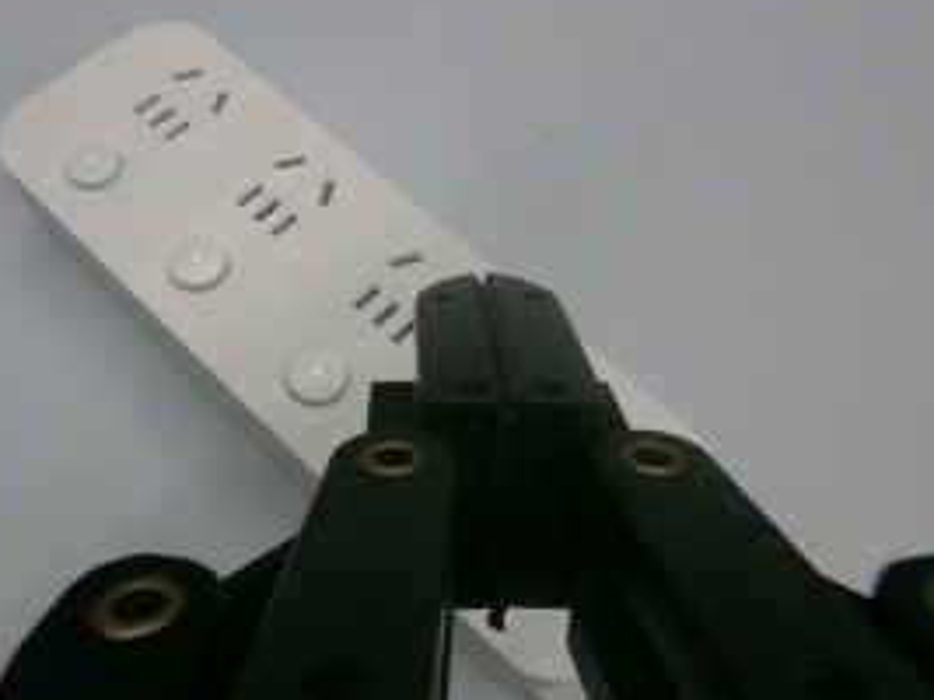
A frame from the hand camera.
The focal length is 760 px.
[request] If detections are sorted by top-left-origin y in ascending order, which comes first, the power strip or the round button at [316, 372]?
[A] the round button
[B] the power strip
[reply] [B] the power strip
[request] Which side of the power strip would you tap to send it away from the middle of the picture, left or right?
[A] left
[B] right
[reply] [B] right
